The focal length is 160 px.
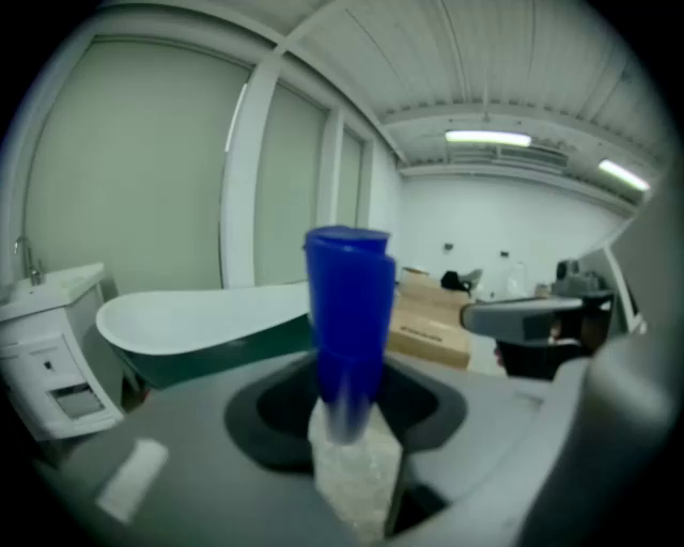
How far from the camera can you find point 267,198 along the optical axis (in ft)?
4.157

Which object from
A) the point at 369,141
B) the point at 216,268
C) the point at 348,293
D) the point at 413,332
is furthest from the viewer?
the point at 369,141

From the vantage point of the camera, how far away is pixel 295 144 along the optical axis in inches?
52.23

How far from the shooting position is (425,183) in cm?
282.9

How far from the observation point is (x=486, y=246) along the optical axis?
91.68 inches

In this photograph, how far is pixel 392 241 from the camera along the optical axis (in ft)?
10.112

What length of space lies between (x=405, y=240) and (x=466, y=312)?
340.4cm

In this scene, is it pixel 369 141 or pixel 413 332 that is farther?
pixel 369 141

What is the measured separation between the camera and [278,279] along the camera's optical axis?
5.006 ft

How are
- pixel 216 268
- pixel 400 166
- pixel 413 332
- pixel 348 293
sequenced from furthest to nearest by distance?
pixel 400 166 > pixel 216 268 > pixel 413 332 > pixel 348 293

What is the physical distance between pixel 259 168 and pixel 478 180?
351.7cm

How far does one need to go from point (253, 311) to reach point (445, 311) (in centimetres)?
129.8

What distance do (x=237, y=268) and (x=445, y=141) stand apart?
3.422 metres

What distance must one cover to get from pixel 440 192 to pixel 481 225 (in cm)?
100.1

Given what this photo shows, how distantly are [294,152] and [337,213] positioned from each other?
2.868ft

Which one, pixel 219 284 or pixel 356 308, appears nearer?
pixel 356 308

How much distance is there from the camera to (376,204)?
235.8 centimetres

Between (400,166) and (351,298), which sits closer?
(351,298)

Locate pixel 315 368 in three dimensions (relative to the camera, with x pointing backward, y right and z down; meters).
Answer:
(-0.080, -0.015, 0.052)

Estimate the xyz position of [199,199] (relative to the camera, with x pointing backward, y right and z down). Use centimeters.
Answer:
(-84.4, -100.2, -51.6)

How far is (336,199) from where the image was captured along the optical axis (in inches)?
65.19

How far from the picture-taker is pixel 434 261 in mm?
2940

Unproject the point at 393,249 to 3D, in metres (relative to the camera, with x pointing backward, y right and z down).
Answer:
(-3.176, 1.034, -0.481)
